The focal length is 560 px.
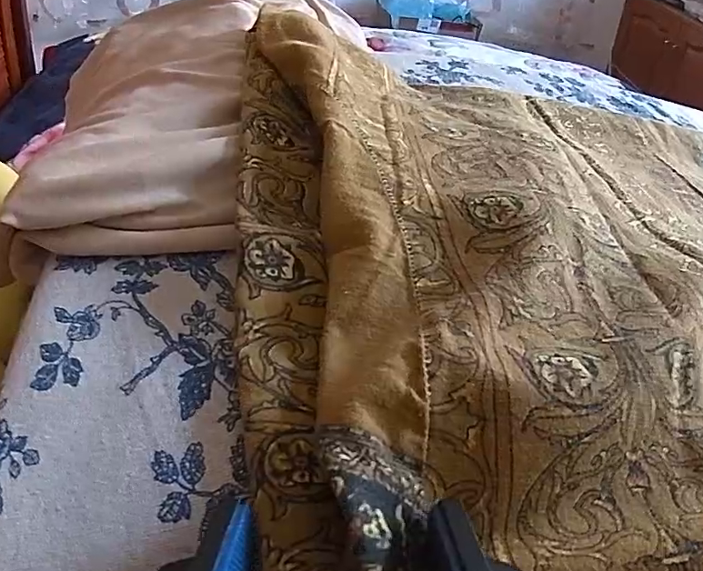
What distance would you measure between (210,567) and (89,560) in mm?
46

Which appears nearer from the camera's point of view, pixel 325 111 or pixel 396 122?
pixel 325 111

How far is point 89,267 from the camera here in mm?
185

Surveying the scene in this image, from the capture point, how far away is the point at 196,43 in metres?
0.275

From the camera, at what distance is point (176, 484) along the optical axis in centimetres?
12.7

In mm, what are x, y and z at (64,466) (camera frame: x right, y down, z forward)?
(-75, 44, 125)

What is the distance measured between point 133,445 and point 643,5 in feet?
8.022

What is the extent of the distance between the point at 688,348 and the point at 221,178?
0.173 metres

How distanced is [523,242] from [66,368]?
15.3cm

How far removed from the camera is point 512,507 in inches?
4.59

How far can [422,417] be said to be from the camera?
12.7cm

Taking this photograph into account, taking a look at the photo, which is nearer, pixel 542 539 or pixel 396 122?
pixel 542 539

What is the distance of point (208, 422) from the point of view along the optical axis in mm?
142

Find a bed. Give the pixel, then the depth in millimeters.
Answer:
(130, 353), 158 millimeters

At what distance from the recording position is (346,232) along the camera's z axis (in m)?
0.172

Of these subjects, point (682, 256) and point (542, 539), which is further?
point (682, 256)

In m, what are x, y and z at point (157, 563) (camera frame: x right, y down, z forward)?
(-0.044, 0.062, 0.110)

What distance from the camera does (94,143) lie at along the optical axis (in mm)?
195
